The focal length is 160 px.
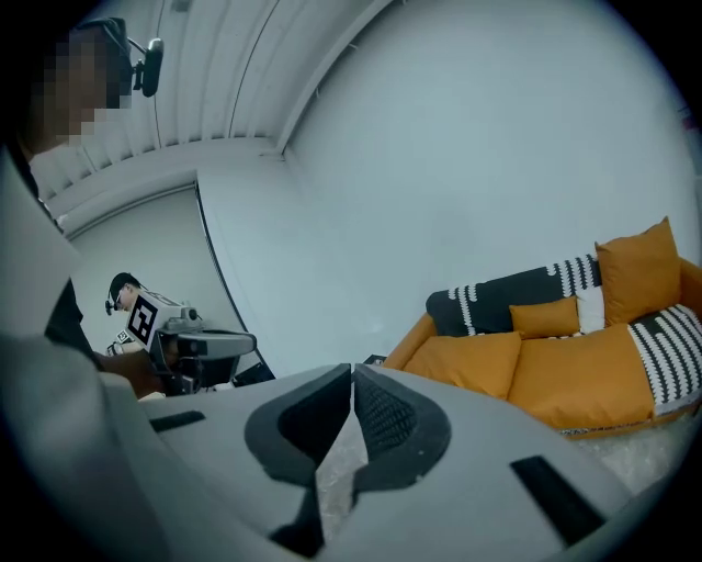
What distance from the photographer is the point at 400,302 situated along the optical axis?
1.362 meters

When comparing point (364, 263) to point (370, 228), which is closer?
point (370, 228)

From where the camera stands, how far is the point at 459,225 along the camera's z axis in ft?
2.833

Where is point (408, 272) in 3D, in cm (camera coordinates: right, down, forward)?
(42.2, -6.7, 122.0)

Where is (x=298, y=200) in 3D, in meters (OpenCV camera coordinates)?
(-0.582, -0.873, 1.622)

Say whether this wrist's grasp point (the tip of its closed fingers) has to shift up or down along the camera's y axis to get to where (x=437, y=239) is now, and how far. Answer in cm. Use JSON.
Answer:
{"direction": "up", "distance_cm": 32.4}

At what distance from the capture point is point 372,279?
1.482 metres

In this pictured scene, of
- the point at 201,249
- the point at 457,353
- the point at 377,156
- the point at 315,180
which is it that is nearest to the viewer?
the point at 457,353

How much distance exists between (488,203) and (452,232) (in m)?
0.270

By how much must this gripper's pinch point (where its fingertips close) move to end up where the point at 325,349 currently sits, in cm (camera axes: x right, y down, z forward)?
(-25.3, 58.2, 135.9)

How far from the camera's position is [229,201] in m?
1.188

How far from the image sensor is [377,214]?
121.3cm

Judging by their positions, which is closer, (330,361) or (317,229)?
(330,361)

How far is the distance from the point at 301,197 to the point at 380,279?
4.033 feet

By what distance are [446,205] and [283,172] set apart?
170.2 cm

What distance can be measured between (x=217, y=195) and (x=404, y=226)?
1607 millimetres

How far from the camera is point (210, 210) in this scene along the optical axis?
1075 millimetres

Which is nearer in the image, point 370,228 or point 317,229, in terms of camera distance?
point 370,228

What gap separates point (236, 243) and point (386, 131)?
1428 millimetres

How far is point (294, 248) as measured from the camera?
148.4cm

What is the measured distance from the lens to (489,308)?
79.6cm

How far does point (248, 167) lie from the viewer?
4.378ft

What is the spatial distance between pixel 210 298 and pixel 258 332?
566 millimetres

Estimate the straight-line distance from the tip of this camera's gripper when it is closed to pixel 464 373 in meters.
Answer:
0.653

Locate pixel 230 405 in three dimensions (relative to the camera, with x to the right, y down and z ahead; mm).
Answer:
(-44, 45, 43)

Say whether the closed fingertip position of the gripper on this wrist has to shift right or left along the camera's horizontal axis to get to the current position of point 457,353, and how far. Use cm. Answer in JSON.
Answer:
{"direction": "right", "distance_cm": 46.8}

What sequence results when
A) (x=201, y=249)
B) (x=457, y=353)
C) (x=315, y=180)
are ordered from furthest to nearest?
(x=315, y=180) > (x=201, y=249) > (x=457, y=353)
